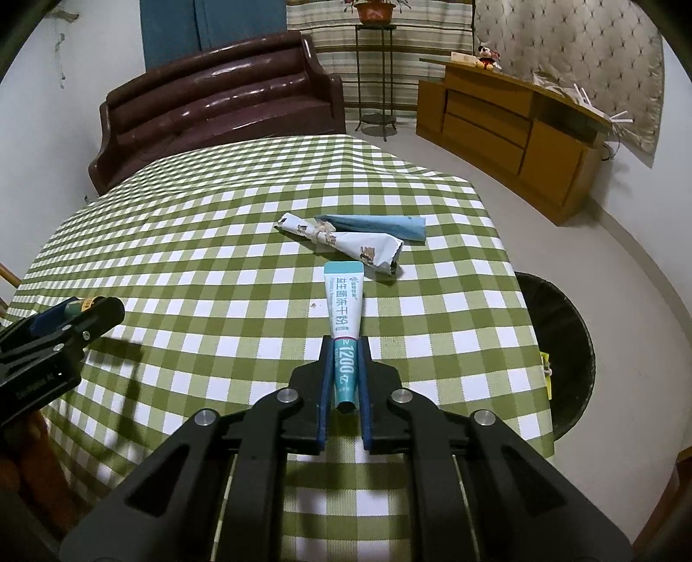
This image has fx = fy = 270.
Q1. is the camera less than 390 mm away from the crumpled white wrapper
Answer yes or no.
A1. Yes.

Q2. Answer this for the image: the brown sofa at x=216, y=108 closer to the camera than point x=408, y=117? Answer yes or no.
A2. Yes.

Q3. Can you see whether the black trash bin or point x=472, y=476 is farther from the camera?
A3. The black trash bin.

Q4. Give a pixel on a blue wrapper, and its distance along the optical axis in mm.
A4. x=377, y=224, 200 mm

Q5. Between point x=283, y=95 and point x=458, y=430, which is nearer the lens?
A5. Point x=458, y=430.

